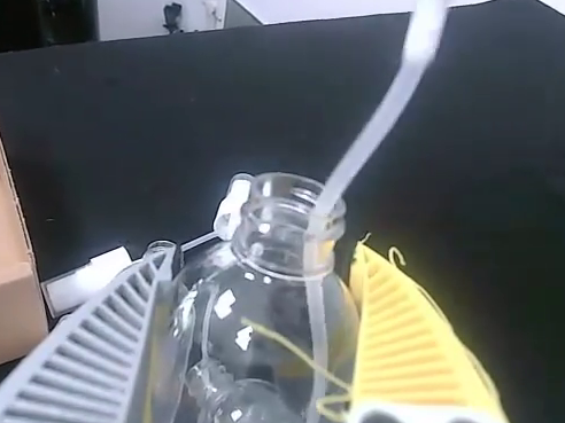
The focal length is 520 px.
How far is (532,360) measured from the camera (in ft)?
0.968

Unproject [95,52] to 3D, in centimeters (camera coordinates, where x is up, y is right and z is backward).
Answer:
(16.4, -19.1, -52.2)

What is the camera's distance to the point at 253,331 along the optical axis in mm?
114

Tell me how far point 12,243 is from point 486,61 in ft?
1.831

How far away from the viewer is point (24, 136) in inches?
15.37

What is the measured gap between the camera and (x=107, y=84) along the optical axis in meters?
0.473

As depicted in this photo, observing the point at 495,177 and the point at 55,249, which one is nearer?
the point at 55,249

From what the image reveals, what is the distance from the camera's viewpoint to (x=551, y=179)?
443 millimetres

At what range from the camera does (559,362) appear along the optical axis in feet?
0.973

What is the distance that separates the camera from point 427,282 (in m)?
0.332

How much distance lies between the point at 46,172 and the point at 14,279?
15.2cm

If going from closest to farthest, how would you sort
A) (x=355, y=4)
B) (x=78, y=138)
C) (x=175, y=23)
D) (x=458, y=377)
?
1. (x=458, y=377)
2. (x=78, y=138)
3. (x=355, y=4)
4. (x=175, y=23)

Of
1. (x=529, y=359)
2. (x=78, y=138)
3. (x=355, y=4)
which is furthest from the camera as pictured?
(x=355, y=4)

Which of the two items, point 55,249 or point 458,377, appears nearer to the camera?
point 458,377

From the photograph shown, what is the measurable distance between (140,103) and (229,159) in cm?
11.0

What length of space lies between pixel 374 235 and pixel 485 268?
7.2cm

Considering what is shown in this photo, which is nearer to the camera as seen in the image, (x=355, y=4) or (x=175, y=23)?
(x=355, y=4)

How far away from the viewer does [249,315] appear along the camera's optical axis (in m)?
0.115

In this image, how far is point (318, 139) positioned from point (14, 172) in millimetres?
238

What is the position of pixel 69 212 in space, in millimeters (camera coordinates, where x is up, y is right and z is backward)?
(-1, -138, -333)

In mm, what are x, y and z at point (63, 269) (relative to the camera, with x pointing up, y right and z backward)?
(-34, -125, -296)

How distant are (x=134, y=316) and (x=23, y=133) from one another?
35.2 cm

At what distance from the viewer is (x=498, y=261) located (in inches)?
14.07
